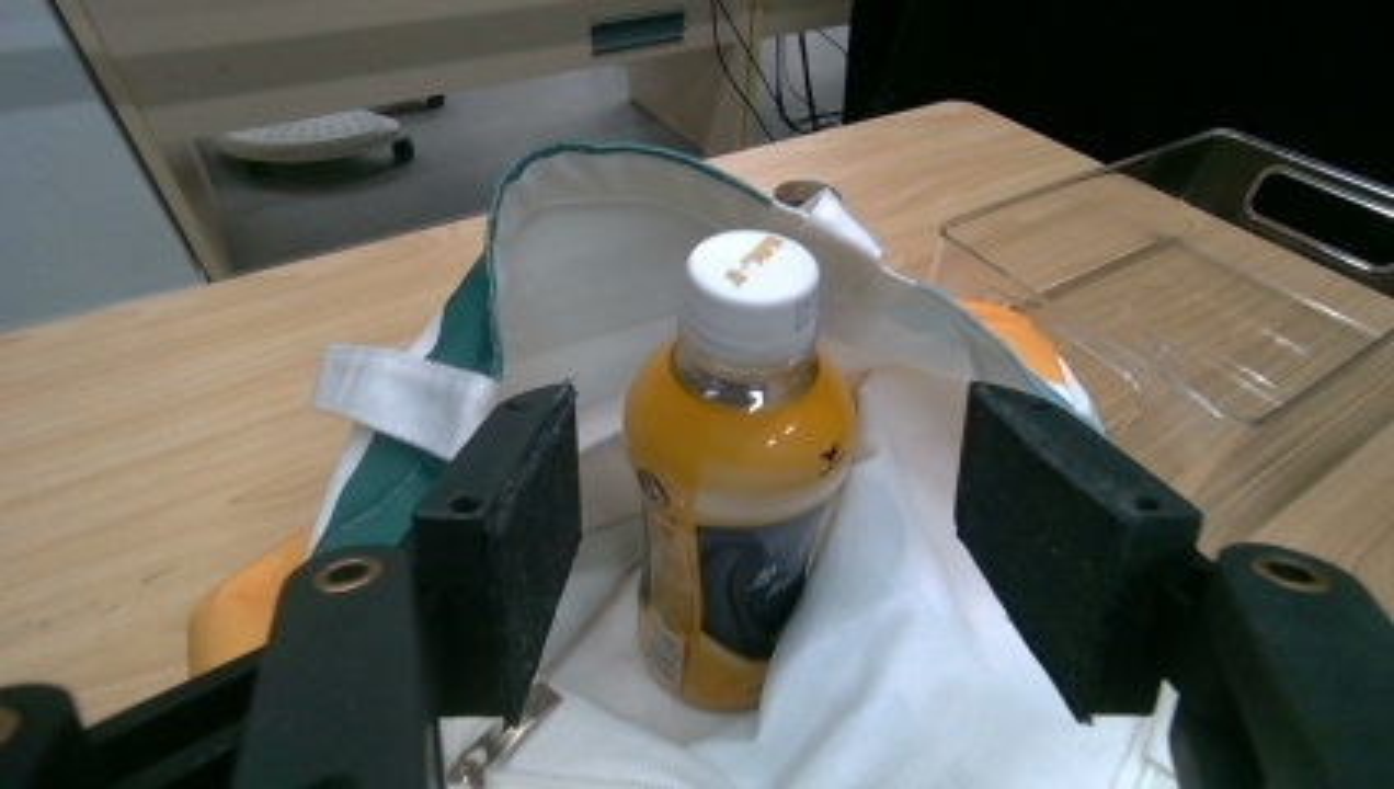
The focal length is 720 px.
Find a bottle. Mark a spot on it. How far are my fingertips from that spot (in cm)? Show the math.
Where the fingertips would meet: at (759, 442), depth ~ 11.4 cm
Bottle: at (738, 402), depth ~ 16.3 cm
Forward = object depth - fingertip depth = 16.3 - 11.4 = 4.9 cm
Right of the fingertips ~ -0.1 cm
Down from the fingertips ~ -0.6 cm
Distance = sqrt(forward**2 + right**2 + down**2) = sqrt(4.9**2 + (-0.1)**2 + (-0.6)**2) = 4.9 cm
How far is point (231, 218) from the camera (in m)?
1.591
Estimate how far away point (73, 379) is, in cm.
35.9
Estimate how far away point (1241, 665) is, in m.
0.056
